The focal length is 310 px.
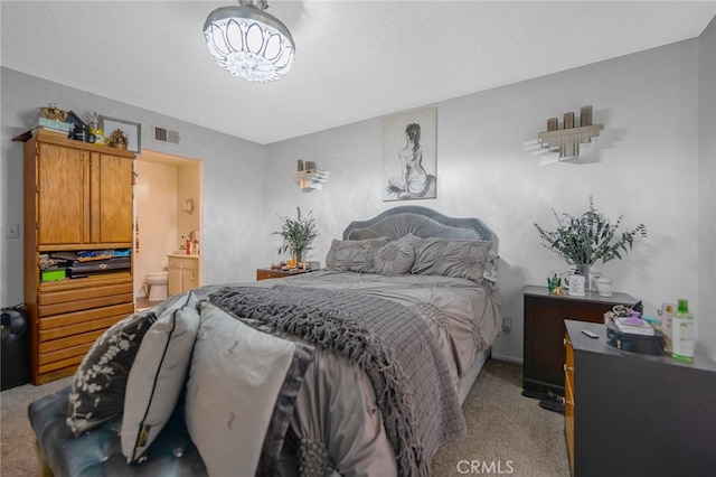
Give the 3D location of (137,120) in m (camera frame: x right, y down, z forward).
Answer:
(-2.47, -1.32, 3.47)

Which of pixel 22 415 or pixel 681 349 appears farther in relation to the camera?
pixel 22 415

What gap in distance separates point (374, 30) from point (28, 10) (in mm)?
2228

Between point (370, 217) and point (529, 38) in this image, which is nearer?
point (529, 38)

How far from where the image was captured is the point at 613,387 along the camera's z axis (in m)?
1.27

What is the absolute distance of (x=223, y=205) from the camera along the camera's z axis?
172 inches

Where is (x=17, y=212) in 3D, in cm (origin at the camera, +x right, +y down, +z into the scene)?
(-297, -23, 271)

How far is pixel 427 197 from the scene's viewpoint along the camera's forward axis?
3430mm

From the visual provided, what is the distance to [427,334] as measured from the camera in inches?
54.9

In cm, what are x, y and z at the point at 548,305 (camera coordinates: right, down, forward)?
(142, 50, 231)

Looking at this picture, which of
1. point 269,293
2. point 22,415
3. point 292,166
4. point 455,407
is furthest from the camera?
point 292,166

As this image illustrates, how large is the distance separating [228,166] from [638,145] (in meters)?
4.54

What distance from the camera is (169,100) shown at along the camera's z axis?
3.28 meters

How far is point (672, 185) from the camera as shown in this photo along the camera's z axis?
231 cm

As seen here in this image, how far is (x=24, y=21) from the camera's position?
2.09 meters

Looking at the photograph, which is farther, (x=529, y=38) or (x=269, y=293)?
(x=529, y=38)

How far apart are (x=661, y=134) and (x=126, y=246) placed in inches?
186

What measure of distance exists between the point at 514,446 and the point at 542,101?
2.75m

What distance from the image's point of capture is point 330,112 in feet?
11.9

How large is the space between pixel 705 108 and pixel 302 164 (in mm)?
3751

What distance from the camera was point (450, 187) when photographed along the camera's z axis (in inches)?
130

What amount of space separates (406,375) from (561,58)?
281 cm

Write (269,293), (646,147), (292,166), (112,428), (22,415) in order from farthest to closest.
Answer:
(292,166), (646,147), (22,415), (269,293), (112,428)
